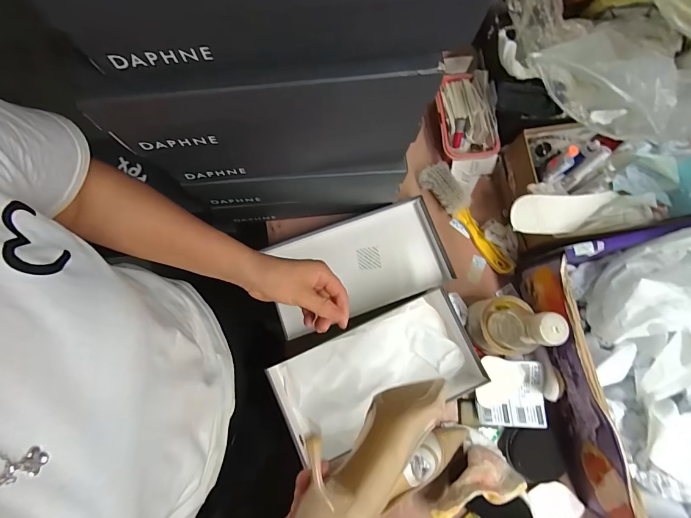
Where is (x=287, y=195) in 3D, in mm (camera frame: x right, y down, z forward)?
(-87, -95, 544)

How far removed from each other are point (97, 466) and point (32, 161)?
8.34 inches

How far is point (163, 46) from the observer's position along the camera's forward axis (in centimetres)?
25.9

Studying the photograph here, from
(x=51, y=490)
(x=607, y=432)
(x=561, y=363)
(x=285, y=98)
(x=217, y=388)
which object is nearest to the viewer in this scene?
(x=51, y=490)

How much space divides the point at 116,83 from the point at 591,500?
791 mm

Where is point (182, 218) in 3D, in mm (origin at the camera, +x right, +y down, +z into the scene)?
(-174, -43, 389)

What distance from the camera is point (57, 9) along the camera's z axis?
222 millimetres

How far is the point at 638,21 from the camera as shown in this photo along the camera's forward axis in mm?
582

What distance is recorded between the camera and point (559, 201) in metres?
0.535

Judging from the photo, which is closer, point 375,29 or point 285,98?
point 375,29

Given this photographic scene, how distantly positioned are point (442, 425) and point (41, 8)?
66.3cm

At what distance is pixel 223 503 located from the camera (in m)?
0.548

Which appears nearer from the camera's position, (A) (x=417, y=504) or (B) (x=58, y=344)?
(B) (x=58, y=344)

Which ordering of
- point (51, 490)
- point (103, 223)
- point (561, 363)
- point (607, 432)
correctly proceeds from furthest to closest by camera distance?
point (561, 363), point (607, 432), point (103, 223), point (51, 490)

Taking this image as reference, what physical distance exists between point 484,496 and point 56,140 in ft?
2.148

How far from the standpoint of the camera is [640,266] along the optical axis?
1.711 ft

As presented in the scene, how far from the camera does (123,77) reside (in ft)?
0.913

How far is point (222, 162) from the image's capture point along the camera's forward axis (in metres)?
0.419

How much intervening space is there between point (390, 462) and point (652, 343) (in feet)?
1.508

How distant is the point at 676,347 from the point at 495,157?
1.272 feet

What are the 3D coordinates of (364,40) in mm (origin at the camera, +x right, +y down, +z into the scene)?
(15, -167, 278)

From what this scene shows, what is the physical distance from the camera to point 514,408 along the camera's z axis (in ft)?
1.878
